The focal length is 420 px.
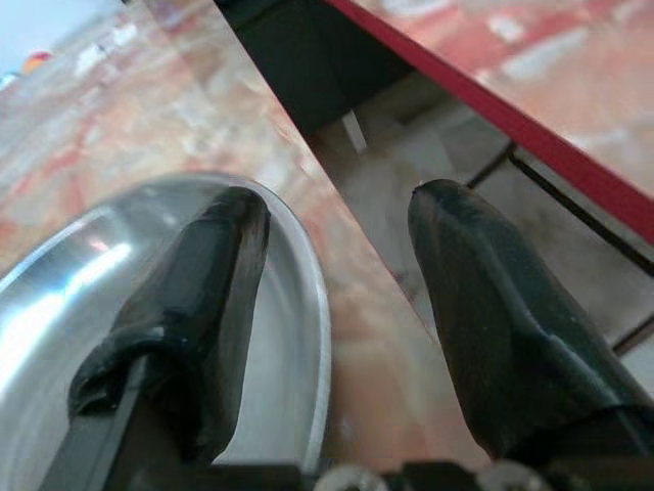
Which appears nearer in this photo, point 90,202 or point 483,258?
point 483,258

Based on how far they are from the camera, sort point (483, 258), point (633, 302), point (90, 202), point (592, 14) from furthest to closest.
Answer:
point (633, 302)
point (90, 202)
point (592, 14)
point (483, 258)

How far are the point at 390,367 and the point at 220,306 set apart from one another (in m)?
0.066

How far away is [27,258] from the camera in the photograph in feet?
0.645

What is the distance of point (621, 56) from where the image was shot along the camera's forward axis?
141 mm

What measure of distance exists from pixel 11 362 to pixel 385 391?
16.8cm

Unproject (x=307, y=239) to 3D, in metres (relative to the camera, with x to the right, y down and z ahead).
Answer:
(-0.007, 0.000, 0.137)

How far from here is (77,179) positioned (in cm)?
31.4

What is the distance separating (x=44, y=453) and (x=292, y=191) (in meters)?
0.143

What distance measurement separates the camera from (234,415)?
78 mm

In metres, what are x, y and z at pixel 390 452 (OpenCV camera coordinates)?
(0.015, 0.050, 0.095)

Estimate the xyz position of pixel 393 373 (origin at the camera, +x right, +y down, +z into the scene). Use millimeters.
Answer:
(18, 36, 110)

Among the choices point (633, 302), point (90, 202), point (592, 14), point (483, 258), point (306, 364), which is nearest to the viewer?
point (483, 258)

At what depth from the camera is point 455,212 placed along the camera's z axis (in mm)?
77

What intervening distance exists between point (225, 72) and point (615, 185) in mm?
291

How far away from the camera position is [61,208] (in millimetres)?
289

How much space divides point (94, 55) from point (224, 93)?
1.478ft

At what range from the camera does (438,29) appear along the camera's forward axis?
211 mm

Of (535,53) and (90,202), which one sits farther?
(90,202)

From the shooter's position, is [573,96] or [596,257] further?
[596,257]

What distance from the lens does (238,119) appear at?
26.5 centimetres

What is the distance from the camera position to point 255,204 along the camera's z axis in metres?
0.100
